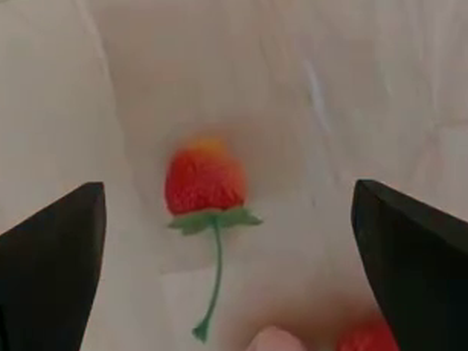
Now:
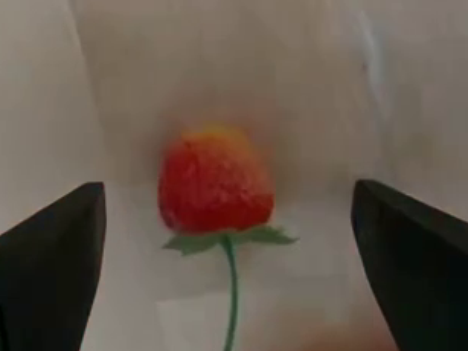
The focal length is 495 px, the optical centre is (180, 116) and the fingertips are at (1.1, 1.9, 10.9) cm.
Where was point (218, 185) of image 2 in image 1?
[207, 182]
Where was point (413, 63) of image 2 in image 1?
[342, 95]
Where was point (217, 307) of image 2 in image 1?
[206, 276]
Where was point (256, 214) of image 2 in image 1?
[234, 197]
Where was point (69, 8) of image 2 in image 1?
[104, 55]
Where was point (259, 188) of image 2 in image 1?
[236, 180]
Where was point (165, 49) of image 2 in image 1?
[170, 84]
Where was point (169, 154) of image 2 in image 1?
[174, 160]
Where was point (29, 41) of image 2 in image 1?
[74, 78]
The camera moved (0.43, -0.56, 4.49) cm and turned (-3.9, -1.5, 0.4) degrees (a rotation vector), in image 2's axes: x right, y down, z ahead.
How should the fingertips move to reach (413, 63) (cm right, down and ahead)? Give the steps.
Same point in image 1: (342, 95)
Lens distortion: small
Without the rotation = (342, 95) rotated by (3.9, 1.5, -0.4) degrees = (357, 60)
Parallax in x = 357 − 413 = -56 px
Pixels from centre = 357 − 180 = 177 px
Depth = (focal length × move right − pixels from centre × move ahead) ÷ parallax = (495 × 0.43 − 177 × 4.49) ÷ (-56) = (212.85 − 794.73) ÷ (-56) = -581.88 ÷ (-56) = 10.4 cm
Right of the camera = (x − centre x) × depth ÷ focal length = (413 − 180) × 10.4 ÷ 495 = 4.9 cm
Down from the camera = (y − centre y) × depth ÷ focal length = (63 − 116) × 10.4 ÷ 495 = -1.1 cm
Offset = (right, down, depth) − fingertips = (4.9, -1.1, 10.4) − (1.1, 1.9, 10.9) = (3.8, -3.0, -0.5) cm
Would closing now pinch that exact spot? no
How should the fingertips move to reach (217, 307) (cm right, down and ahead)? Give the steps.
Same point in image 1: (206, 276)
Lens distortion: small
Without the rotation = (206, 276) rotated by (3.9, 1.5, -0.4) degrees = (219, 240)
Parallax in y = 240 − 307 = -67 px
Pixels from centre = 240 − 116 = 124 px
Depth = (focal length × move down − pixels from centre × move ahead) ÷ parallax = (495 × (-0.56) − 124 × 4.49) ÷ (-67) = (-277.2 − 556.76) ÷ (-67) = -833.96 ÷ (-67) = 12.4 cm
Right of the camera = (x − centre x) × depth ÷ focal length = (217 − 180) × 12.4 ÷ 495 = 0.9 cm
Down from the camera = (y − centre y) × depth ÷ focal length = (307 − 116) × 12.4 ÷ 495 = 4.8 cm
Offset = (right, down, depth) − fingertips = (0.9, 4.8, 12.4) − (1.1, 1.9, 10.9) = (-0.2, 2.9, 1.5) cm
Would closing now pinch that exact spot? no
